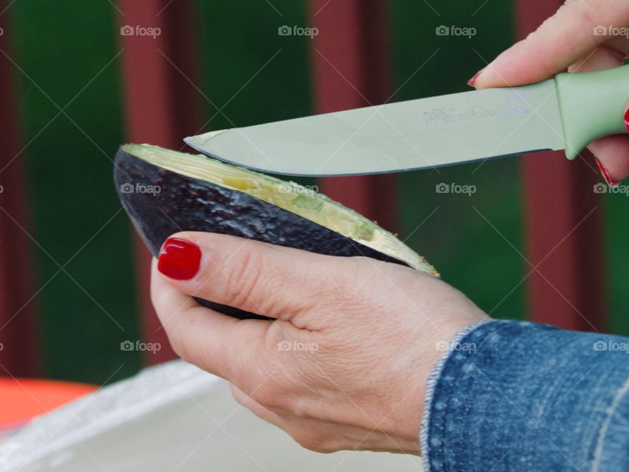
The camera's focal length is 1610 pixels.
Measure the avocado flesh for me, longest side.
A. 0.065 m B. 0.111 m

B. 0.111 m

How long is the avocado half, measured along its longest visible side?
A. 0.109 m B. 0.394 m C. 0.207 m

A. 0.109 m

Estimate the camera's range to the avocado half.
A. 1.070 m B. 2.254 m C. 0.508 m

C. 0.508 m

